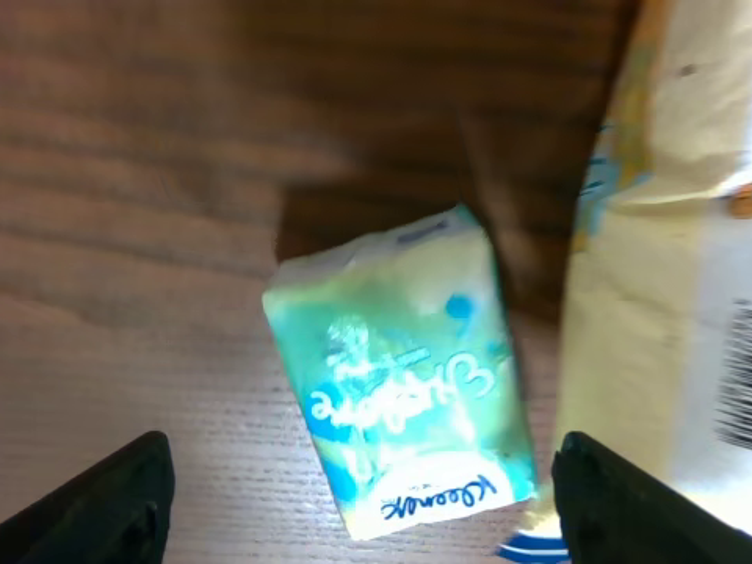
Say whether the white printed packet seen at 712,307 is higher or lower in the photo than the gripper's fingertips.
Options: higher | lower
higher
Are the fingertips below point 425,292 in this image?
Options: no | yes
yes
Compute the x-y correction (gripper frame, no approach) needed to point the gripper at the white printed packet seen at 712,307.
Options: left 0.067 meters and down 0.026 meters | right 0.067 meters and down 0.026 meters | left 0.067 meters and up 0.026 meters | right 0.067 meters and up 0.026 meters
right 0.067 meters and up 0.026 meters
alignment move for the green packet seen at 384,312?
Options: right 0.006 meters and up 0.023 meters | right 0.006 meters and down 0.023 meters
right 0.006 meters and up 0.023 meters
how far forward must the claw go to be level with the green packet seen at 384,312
0.016 meters
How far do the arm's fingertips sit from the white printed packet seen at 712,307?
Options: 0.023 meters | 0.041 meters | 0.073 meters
0.073 meters
